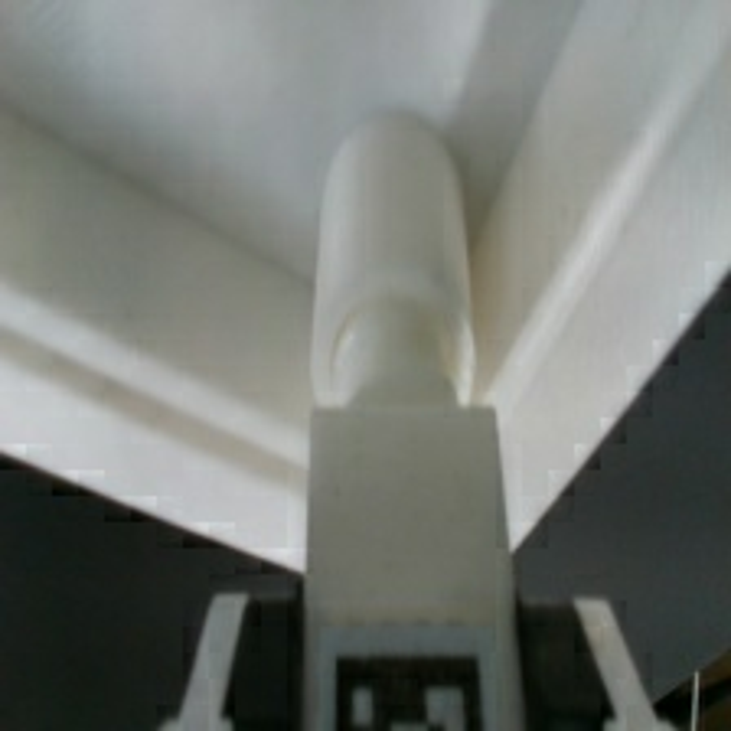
Prompt: Determine whether the spot at pixel (x=644, y=86) is located at a distance greater than 0.12 meters from the camera. (Y/N)
Response: N

Prompt: Determine whether the spot at pixel (x=487, y=181) is located at a distance greater than 0.2 meters from the camera. (Y/N)
Response: N

Prompt: Determine whether the spot at pixel (x=145, y=259) is located at a distance greater than 0.15 meters from the camera. (Y/N)
Response: N

Prompt: Determine whether the spot at pixel (x=148, y=569) is located at a distance greater than 0.1 meters from the camera. (Y/N)
Response: Y

Prompt: Determine whether the spot at pixel (x=425, y=194) is located at a distance greater than 0.058 meters from the camera. (Y/N)
Response: Y

